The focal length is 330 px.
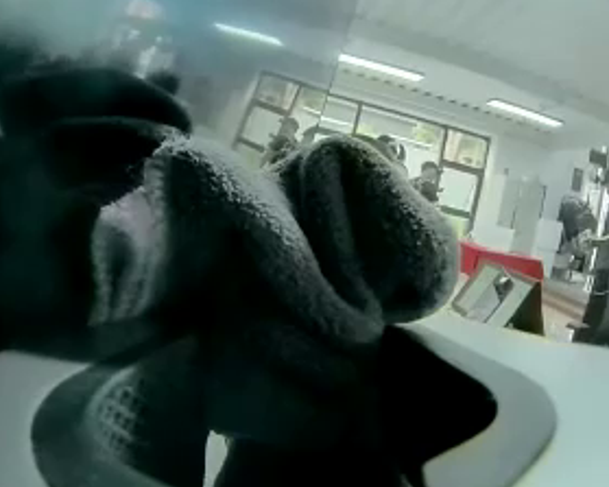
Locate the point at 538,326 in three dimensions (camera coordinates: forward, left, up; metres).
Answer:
(0.996, -0.758, -0.310)

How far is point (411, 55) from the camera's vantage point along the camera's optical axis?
3.315 metres

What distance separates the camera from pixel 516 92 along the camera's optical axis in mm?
3617

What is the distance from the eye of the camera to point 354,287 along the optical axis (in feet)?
0.298

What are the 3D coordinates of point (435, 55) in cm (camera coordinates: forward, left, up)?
(326.1, -157.8, 210.9)

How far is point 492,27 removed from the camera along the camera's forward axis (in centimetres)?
262.0

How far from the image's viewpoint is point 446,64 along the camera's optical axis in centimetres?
331.7

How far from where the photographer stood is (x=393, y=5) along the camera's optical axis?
8.802 feet

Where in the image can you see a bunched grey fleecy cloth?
(273,247)

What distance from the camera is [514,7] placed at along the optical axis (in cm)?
218.9

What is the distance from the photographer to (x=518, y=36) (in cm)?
263.6
